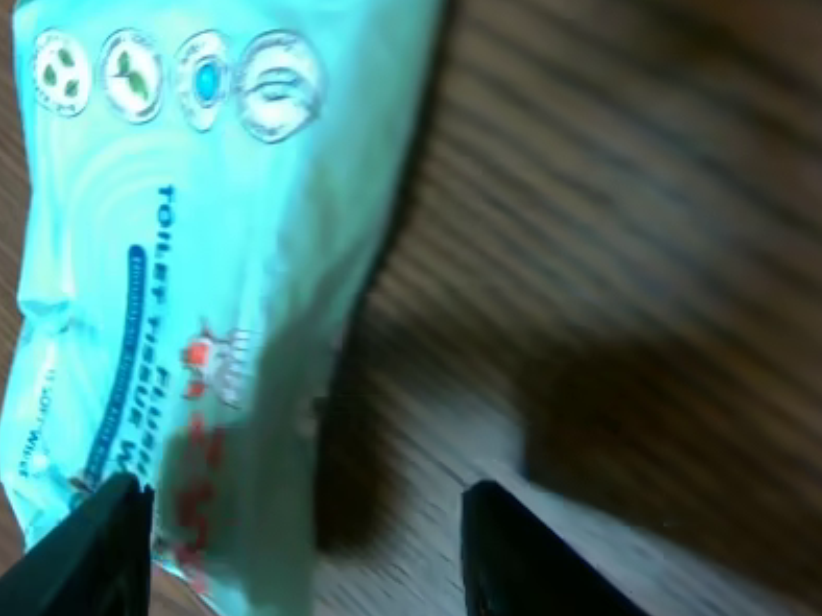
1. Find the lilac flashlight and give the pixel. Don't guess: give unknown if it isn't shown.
unknown
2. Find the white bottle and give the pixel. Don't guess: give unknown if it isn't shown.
unknown
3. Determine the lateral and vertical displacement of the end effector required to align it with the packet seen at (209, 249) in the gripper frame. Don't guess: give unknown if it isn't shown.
0.016 m left, then 0.033 m up
